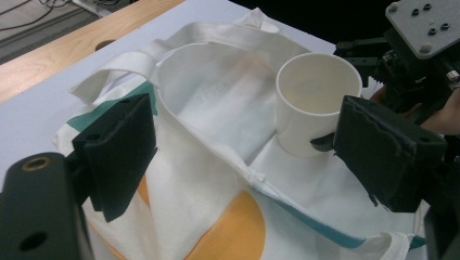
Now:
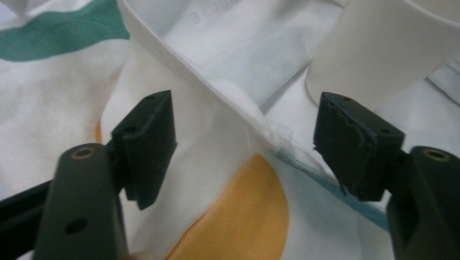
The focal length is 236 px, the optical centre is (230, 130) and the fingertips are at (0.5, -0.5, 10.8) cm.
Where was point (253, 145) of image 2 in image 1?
[241, 185]
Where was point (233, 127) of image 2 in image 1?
[227, 173]
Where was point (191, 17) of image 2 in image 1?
[197, 100]
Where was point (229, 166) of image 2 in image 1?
[226, 198]
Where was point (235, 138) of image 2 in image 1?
[229, 180]
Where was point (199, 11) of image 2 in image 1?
[202, 95]
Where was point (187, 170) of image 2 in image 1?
[198, 201]
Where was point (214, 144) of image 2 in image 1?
[215, 185]
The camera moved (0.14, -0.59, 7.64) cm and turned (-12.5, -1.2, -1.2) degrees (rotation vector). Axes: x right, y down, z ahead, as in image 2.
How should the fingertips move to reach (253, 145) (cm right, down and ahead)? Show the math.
Match in image 1: (241, 185)
Lens distortion: small
Corrected for the turn = (241, 185) rotated by (12.5, 1.2, 1.2) degrees = (245, 133)
Parallax in y = 133 - 145 = -12 px
Pixels from centre = 133 - 130 = 3 px
Depth = (focal length × move down - pixels from centre × move ahead) / parallax = (236 × (-0.59) - 3 × 7.64) / (-12) = (-139.24 - 22.92) / (-12) = -162.16 / (-12) = 13.5 cm
Right of the camera = (x - centre x) × depth / focal length = (253 - 230) × 13.5 / 236 = 1.3 cm
Down from the camera = (y - centre y) × depth / focal length = (145 - 130) × 13.5 / 236 = 0.9 cm
Offset = (right, down, depth) - fingertips = (1.3, 0.9, 13.5) - (0.5, -0.5, 10.8) = (0.8, 1.4, 2.7) cm
Would closing now pinch that exact spot? no
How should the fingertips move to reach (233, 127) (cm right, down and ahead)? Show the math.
Match in image 1: (227, 173)
Lens distortion: small
Corrected for the turn = (227, 173) rotated by (12.5, 1.2, 1.2) degrees = (232, 121)
Parallax in y = 121 - 127 = -6 px, too small to triangulate
Estimated depth ≈ 14.6 cm
Right of the camera = (x - centre x) × depth / focal length = (233 - 230) × 14.6 / 236 = 0.2 cm
Down from the camera = (y - centre y) × depth / focal length = (127 - 130) × 14.6 / 236 = -0.2 cm
Offset = (right, down, depth) - fingertips = (0.2, -0.2, 14.6) - (0.5, -0.5, 10.8) = (-0.3, 0.3, 3.8) cm
Would closing now pinch that exact spot? no
